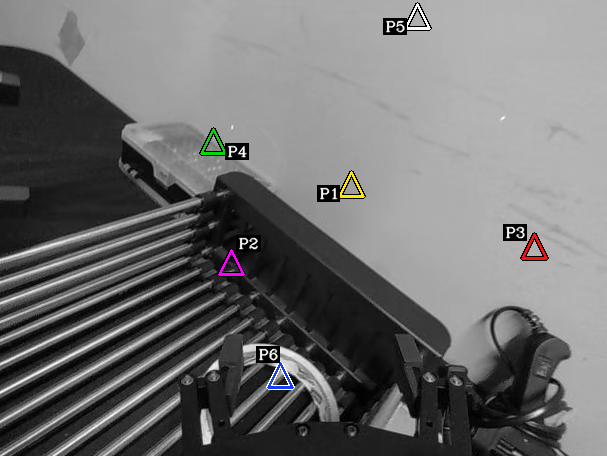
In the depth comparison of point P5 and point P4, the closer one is point P5.
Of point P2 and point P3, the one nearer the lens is point P3.
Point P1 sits 361 millimeters from the camera.
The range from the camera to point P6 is 268 millimeters.
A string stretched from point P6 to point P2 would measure 114 millimeters.
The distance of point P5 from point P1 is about 147 millimeters.
